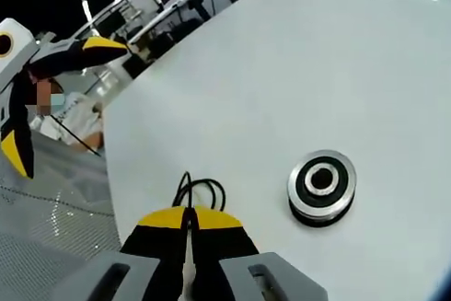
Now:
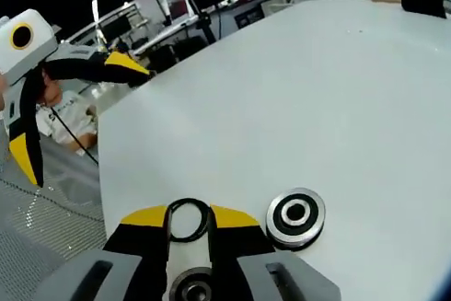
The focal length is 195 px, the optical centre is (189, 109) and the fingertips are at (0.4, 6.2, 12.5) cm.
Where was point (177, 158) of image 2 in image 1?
[184, 140]
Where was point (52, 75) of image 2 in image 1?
[38, 75]
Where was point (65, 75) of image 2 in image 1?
[51, 71]
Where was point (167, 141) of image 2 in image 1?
[172, 123]
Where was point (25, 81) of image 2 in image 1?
[13, 85]
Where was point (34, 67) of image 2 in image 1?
[20, 71]
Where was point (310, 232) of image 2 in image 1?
[342, 201]
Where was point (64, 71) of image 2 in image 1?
[50, 68]
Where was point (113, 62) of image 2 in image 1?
[90, 45]
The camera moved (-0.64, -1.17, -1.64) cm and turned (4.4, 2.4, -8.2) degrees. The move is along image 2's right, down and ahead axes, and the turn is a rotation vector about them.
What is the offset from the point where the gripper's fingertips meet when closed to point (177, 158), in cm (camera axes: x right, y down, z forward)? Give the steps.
Match in image 1: (184, 140)
Lens distortion: small
Corrected for the turn = (184, 140) rotated by (-4.4, -2.4, 8.2) degrees = (170, 154)
Shift in x = 170 - 177 = -7 px, too small to triangulate
Depth ≈ 23.6 cm
Right of the camera ≈ -1.5 cm
Down from the camera ≈ 6.1 cm
From the fingertips = (right, down, depth) - fingertips = (-1.5, 6.1, 23.6) - (0.4, 6.2, 12.5) = (-1.9, -0.1, 11.1) cm
Would closing now pinch that exact spot? no
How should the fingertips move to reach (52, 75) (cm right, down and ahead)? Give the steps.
Match in image 1: (38, 75)
Lens distortion: too large to triangulate
Depth ≈ 19.3 cm
Right of the camera ≈ -16.8 cm
Down from the camera ≈ -4.2 cm
From the fingertips = (right, down, depth) - fingertips = (-16.8, -4.2, 19.3) - (0.4, 6.2, 12.5) = (-17.2, -10.4, 6.8) cm
Would closing now pinch that exact spot? no
